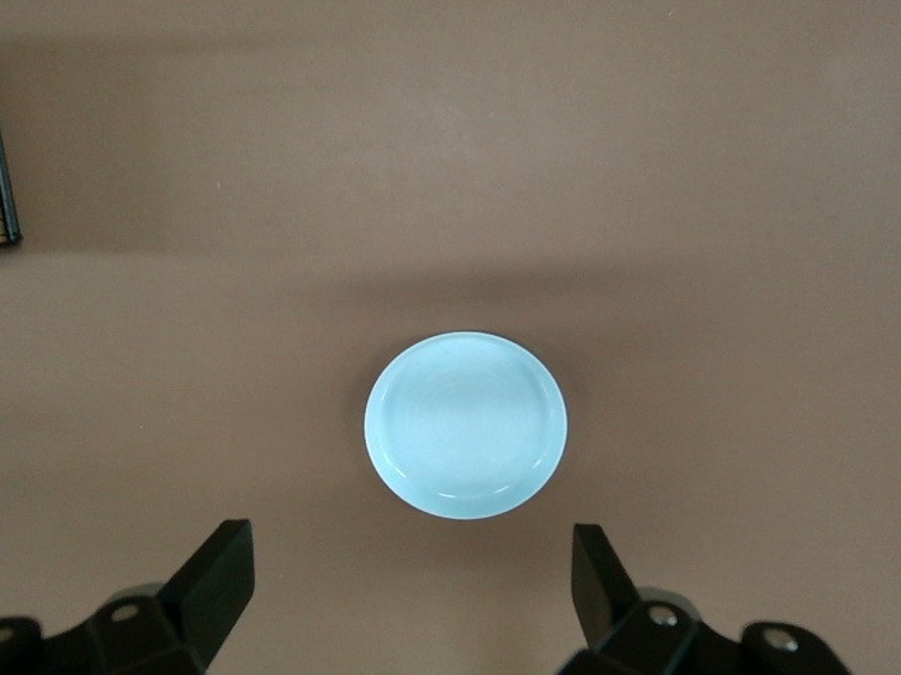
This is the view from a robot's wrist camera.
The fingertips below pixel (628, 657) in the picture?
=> no
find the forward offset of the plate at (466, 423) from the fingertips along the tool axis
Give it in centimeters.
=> 34.4 cm
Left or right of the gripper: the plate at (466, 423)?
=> right
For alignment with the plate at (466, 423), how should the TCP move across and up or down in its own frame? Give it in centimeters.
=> 2.6 cm right, 6.0 cm down
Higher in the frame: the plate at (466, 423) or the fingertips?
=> the plate at (466, 423)
